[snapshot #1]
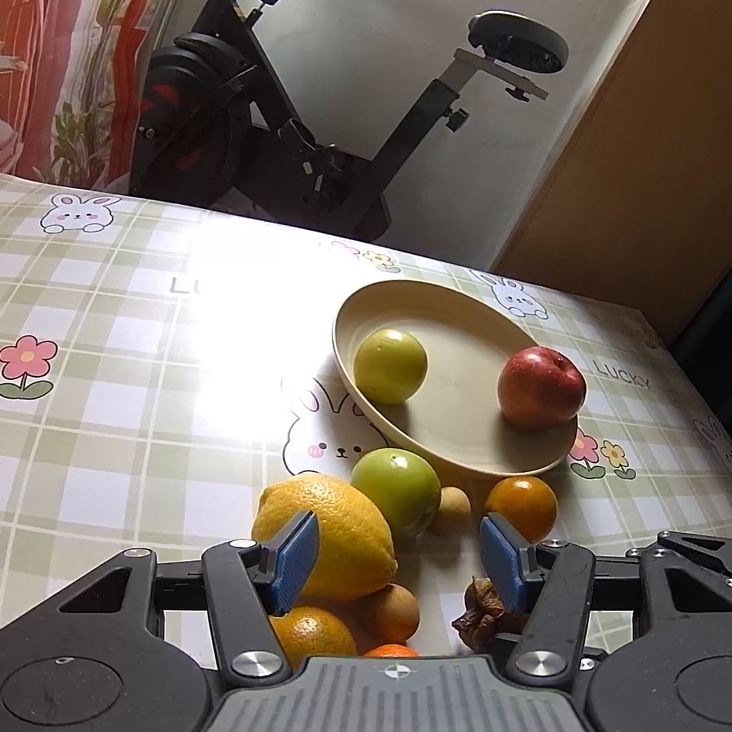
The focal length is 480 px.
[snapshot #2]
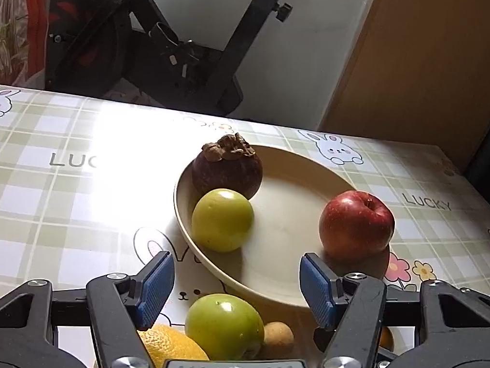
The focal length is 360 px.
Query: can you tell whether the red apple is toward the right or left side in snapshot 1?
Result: Right.
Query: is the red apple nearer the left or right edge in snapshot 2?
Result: Right.
